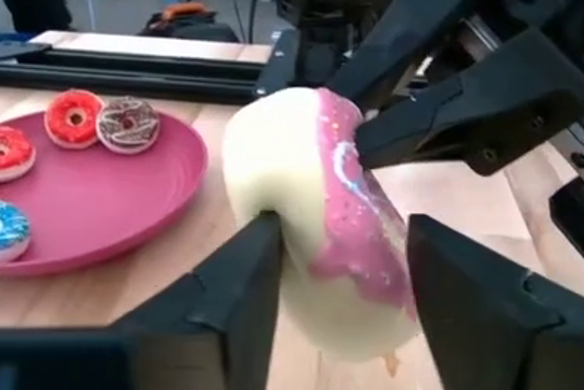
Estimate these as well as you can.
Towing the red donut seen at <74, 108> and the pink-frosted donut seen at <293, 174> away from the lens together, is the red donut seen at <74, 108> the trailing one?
no

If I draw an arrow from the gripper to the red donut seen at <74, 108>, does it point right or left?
left

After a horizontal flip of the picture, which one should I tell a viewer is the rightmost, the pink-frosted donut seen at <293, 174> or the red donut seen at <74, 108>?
the red donut

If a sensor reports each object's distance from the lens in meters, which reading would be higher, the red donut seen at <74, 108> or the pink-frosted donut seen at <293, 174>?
the red donut

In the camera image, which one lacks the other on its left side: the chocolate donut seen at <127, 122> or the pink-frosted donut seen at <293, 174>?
the chocolate donut

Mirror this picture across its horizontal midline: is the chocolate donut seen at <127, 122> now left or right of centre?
left

